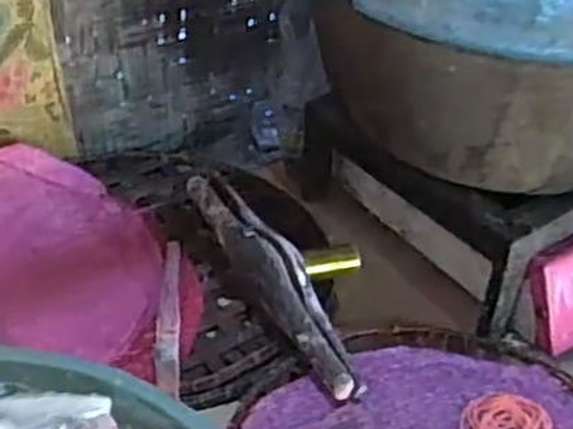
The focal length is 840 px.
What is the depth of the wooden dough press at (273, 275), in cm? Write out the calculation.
Edges: (198, 173), (362, 388)
Real size ≈ 27.2 cm
Size in pixels = sqrt((362 - 198)^2 + (388 - 173)^2) = 270 px
Depth = focal length * real size / size in pixels = 840 * 27.2 / 270 = 84.6 cm
